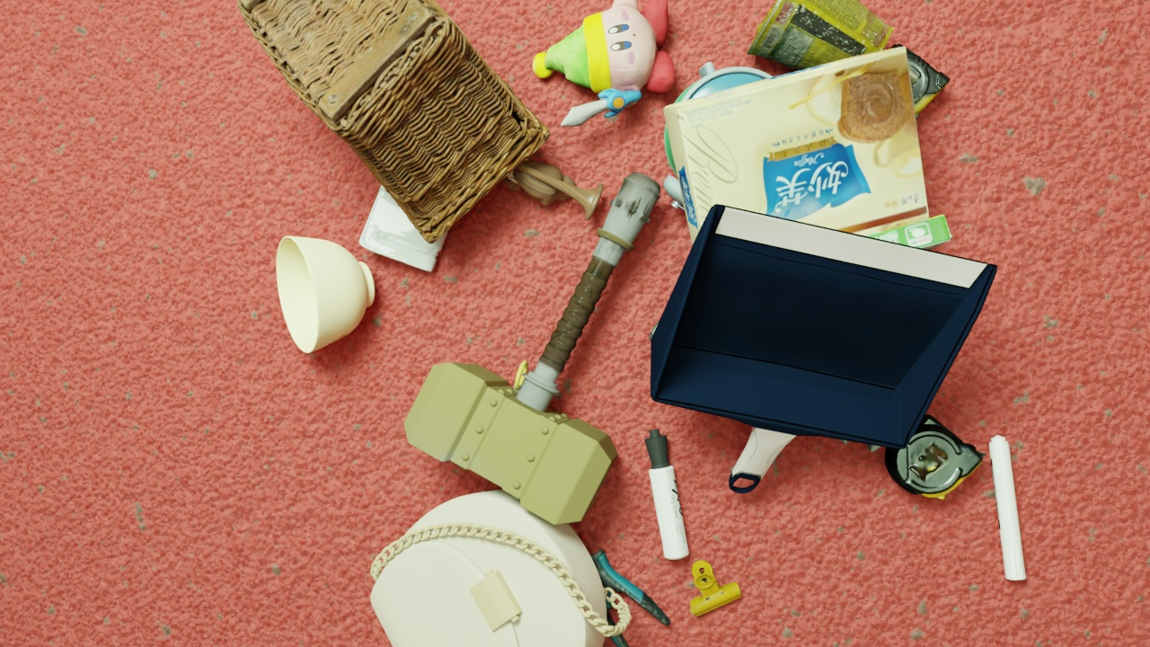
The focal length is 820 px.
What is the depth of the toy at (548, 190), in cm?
83.1
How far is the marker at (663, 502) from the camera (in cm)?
81.3
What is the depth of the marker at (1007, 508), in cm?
76.7
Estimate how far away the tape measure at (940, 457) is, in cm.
77.0
